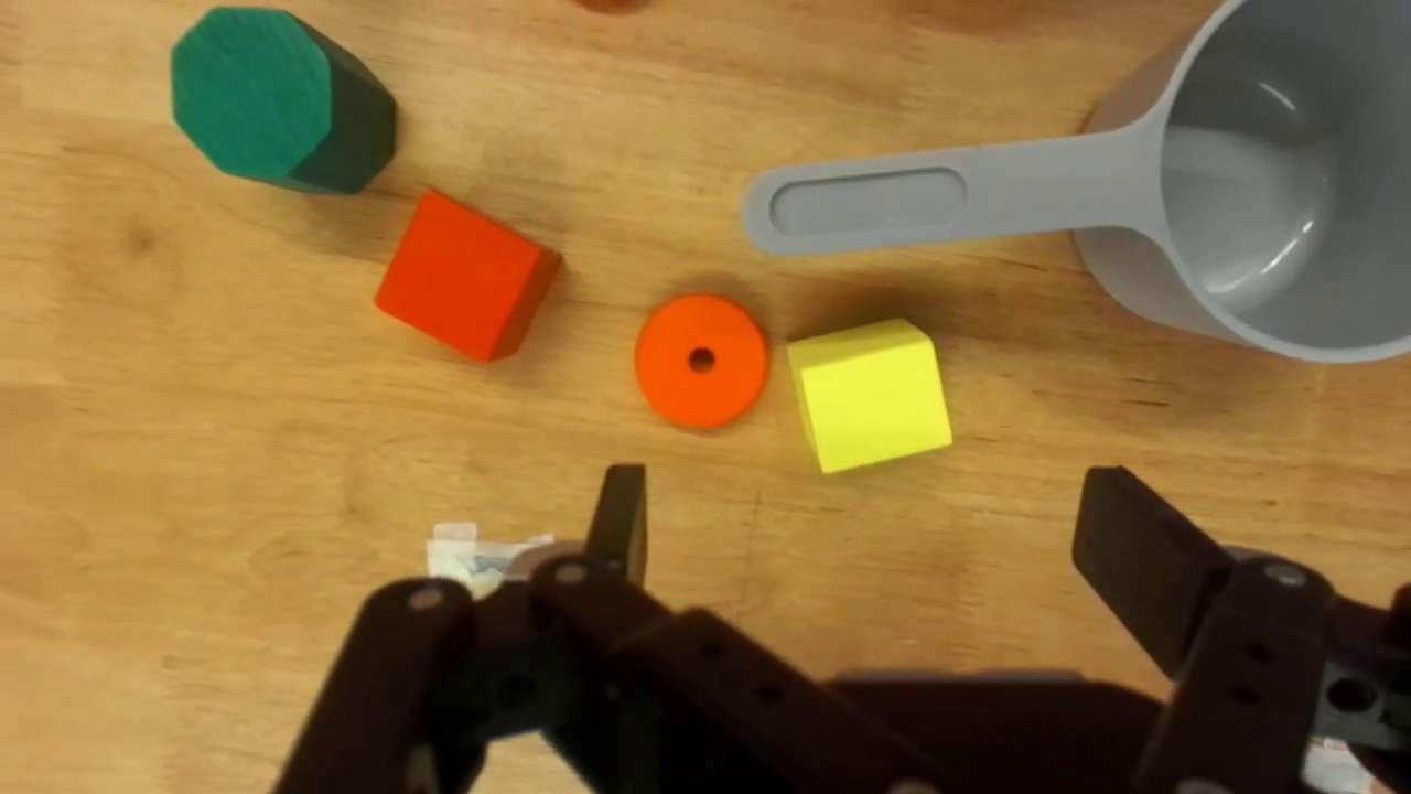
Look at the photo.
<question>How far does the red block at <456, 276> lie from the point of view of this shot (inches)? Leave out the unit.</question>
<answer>7.8</answer>
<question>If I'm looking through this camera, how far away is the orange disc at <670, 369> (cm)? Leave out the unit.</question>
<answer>22.0</answer>
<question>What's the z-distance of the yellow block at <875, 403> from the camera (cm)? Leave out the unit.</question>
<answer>20.3</answer>
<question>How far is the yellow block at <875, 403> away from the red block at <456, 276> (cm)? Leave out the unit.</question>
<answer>10.8</answer>
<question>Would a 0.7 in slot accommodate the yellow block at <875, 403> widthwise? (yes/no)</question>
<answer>No</answer>
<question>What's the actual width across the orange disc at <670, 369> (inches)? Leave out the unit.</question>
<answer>1.4</answer>
